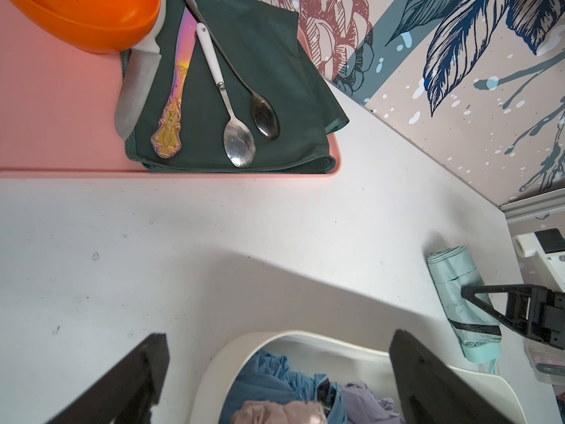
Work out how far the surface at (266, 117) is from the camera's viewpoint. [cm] It's 29.2 centimeters away.
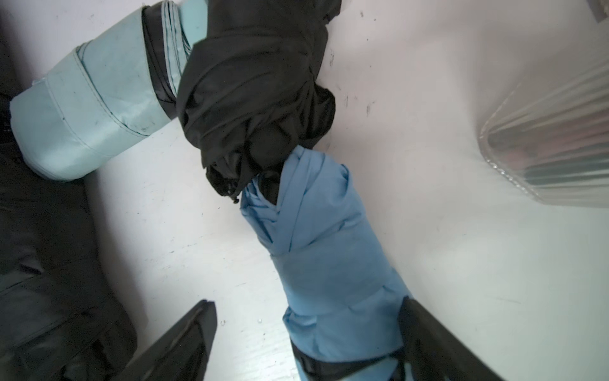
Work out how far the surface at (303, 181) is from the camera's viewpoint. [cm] It's 10.3 centimeters away.
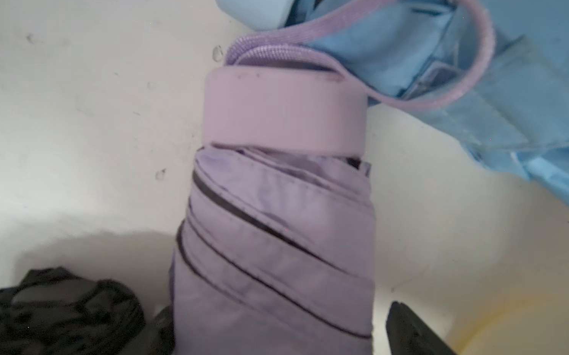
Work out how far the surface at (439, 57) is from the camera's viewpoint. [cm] It's 6.3 centimeters away.
